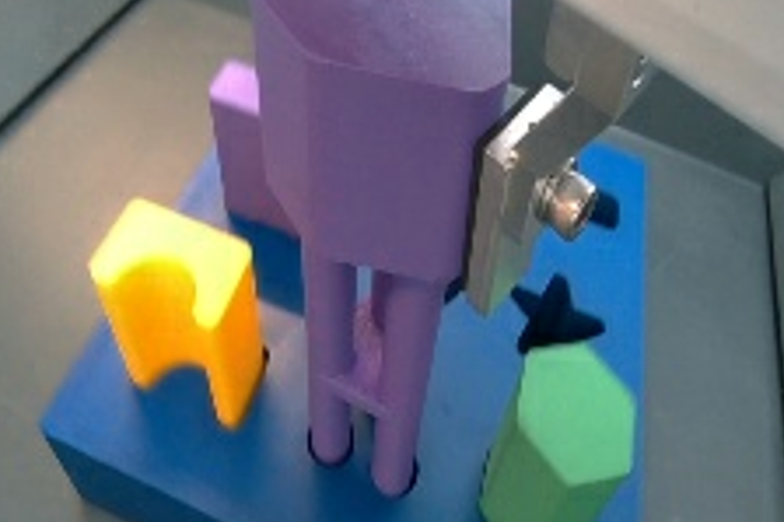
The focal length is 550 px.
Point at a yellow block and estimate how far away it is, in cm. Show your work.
Pixel: (173, 292)
Edges: (144, 388), (216, 232)
Size in the image = sqrt((216 - 144)^2 + (388 - 232)^2) = 172 px
True size: about 6.3 cm
Depth = focal length * true size / size in the image = 550 * 6.3 / 172 = 20.1 cm
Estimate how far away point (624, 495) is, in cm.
21.8
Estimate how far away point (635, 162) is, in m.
0.317
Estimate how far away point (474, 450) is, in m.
0.220
